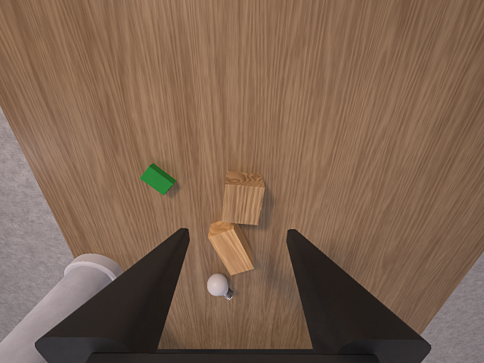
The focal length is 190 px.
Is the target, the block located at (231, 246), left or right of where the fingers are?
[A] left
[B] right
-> A
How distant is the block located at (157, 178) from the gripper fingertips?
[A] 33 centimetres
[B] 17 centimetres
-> B
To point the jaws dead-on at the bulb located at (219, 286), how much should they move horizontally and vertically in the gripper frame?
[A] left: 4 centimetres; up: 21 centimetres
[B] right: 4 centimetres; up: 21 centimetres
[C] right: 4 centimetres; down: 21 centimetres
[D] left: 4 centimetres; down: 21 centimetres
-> D
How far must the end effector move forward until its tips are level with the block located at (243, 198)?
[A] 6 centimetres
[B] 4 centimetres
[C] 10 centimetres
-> C
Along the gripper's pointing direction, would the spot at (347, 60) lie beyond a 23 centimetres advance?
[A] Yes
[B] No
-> B
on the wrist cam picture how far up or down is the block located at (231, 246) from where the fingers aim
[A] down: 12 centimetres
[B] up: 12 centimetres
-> A
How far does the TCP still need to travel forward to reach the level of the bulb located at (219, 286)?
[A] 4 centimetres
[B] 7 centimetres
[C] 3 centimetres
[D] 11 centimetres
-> D
